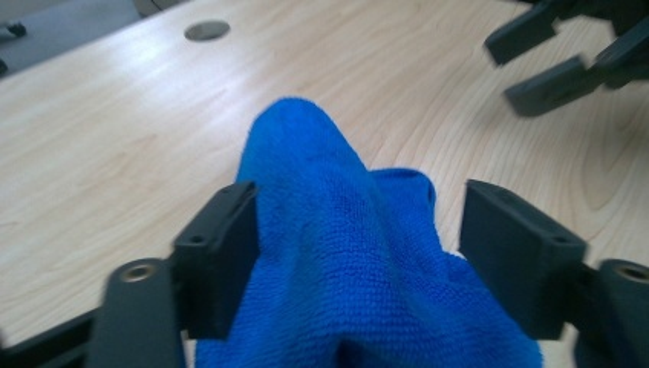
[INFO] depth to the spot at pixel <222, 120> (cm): 26.2
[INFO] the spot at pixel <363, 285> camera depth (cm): 9.6
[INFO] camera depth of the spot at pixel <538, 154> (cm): 23.0
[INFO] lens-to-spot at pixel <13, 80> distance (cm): 30.9
